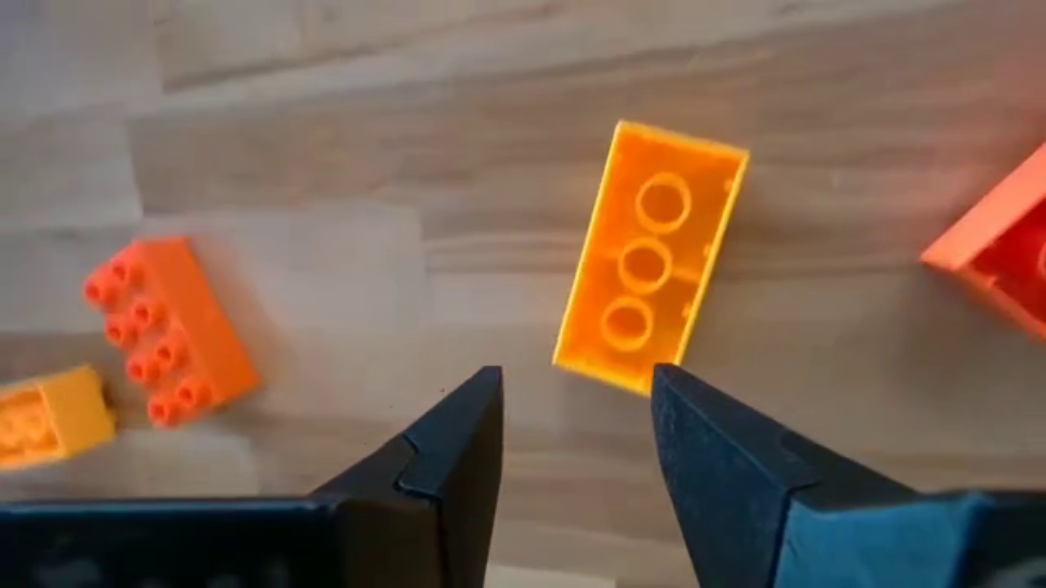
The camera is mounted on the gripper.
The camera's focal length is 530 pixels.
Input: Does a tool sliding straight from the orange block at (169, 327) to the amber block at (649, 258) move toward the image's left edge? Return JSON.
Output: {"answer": "no"}
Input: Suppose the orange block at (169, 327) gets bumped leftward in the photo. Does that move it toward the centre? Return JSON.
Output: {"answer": "no"}
